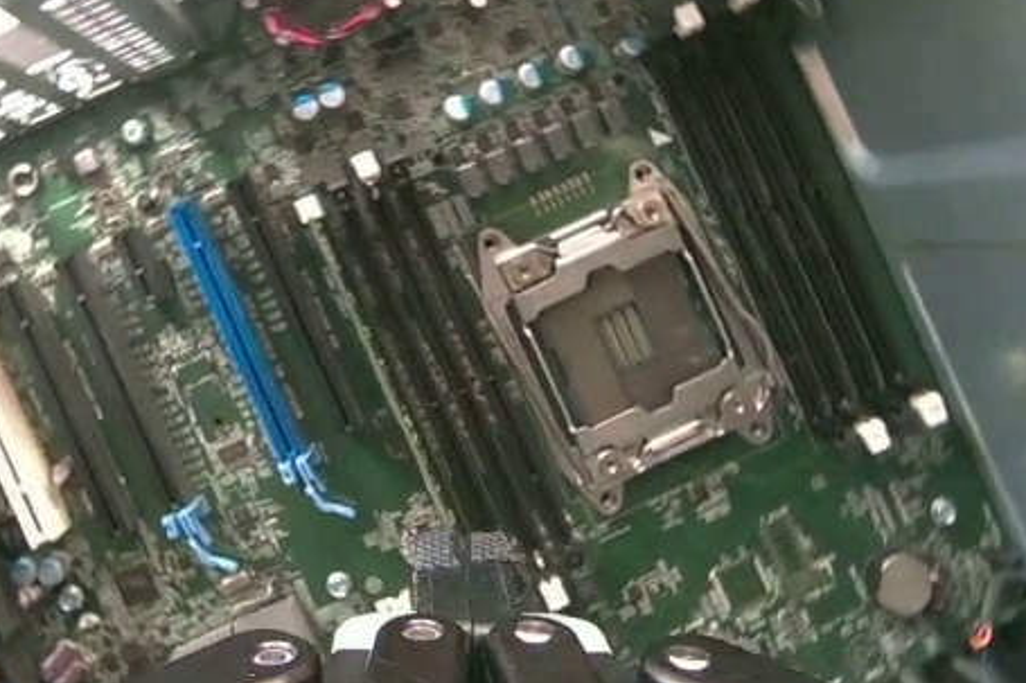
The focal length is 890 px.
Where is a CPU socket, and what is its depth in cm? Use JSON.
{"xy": [625, 327], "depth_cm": 30.1}
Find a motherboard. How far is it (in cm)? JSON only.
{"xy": [510, 264], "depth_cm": 29.5}
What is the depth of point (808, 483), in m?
0.302
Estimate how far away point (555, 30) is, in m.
0.303
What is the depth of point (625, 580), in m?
0.300
